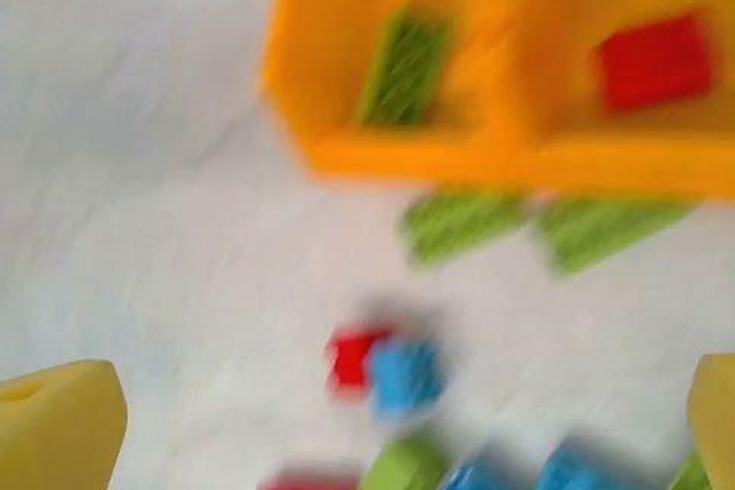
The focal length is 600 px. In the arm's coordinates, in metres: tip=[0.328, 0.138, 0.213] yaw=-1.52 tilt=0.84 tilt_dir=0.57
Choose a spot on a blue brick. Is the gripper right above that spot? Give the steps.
Blue brick: at (399, 365)
Where the gripper would land: (626, 334)
Gap right in the picture ≈ -0.101 m
Gap up in the picture ≈ -0.015 m
Picture right, in the arm's axes = (cos(yaw), sin(yaw)) = (cos(-1.52), sin(-1.52)) = (0.051, -0.999)
Picture up, in the arm's axes = (-sin(yaw), cos(yaw)) = (0.999, 0.051)
Move = gap right · picture right + gap up · picture up = -0.101 · (0.051, -0.999) + (-0.015) · (0.999, 0.051) = (-0.020, 0.100) m
Goal = tip + move = (0.328, 0.138) + (-0.020, 0.100) = (0.308, 0.238) m
Length of the move = √((-0.020)² + 0.100²) = 0.102 m
Lined up (within 0.02 m)? 0.102 ≥ 0.02, so no
